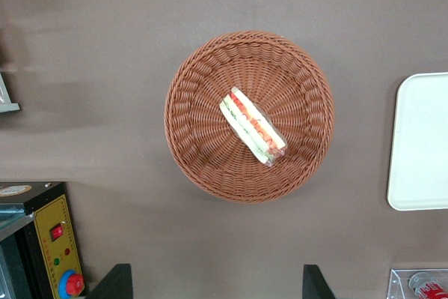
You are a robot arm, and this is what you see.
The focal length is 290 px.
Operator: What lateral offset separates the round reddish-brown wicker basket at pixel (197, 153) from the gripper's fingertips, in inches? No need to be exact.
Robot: Left: 3 in.
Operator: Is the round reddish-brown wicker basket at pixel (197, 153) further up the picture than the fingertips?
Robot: Yes.
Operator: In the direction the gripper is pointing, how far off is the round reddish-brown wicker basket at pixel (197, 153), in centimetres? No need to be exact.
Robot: Around 40 cm.
